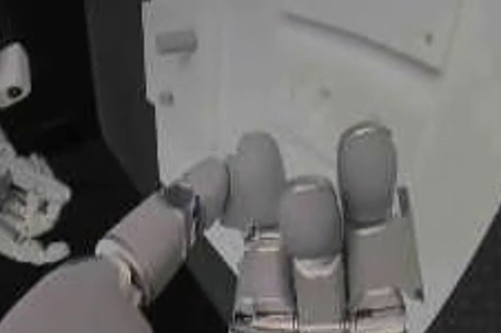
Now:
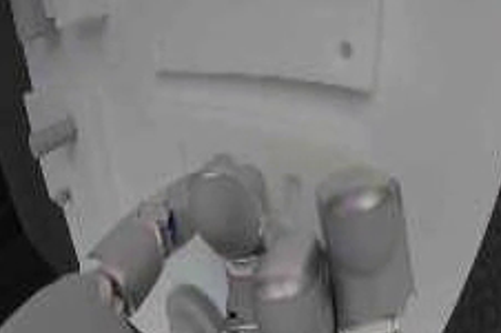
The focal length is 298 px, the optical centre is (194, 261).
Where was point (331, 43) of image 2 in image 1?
[419, 31]
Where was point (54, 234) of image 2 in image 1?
[138, 136]
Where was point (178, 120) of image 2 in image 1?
[293, 56]
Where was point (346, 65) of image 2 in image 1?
[427, 49]
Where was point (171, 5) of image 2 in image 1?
out of view
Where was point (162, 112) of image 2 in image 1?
[281, 46]
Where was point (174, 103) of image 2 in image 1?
[292, 41]
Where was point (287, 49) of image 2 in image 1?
[388, 26]
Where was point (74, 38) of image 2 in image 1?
out of view
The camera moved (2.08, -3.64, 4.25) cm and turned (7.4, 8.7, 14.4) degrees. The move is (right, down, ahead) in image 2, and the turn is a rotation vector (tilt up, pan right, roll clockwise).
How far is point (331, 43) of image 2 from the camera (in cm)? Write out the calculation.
In image 1: (419, 31)
Lens distortion: too large to triangulate
Depth ≈ 8.3 cm
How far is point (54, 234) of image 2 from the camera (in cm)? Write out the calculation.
In image 1: (138, 136)
Lens distortion: too large to triangulate
Depth ≈ 44.7 cm
